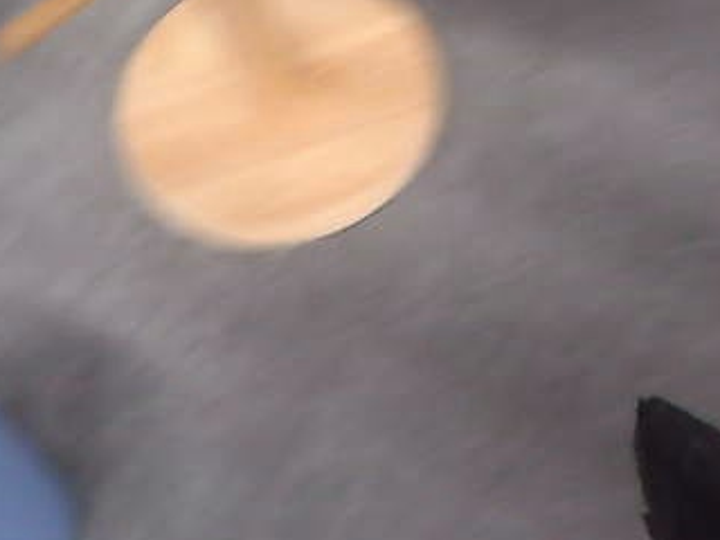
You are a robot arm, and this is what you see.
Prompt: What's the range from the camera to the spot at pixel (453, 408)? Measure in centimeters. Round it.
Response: It's roughly 41cm from the lens.

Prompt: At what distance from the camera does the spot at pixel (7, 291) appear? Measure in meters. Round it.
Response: The depth is 0.45m.

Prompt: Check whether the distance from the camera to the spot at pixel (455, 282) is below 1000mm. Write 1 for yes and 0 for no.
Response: 1

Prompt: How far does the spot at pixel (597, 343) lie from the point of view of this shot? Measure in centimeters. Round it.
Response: 41cm from the camera.

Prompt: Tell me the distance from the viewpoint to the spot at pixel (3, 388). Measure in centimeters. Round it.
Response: Somewhere near 43cm.

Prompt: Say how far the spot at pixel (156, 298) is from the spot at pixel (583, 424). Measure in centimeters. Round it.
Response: Estimated: 18cm.

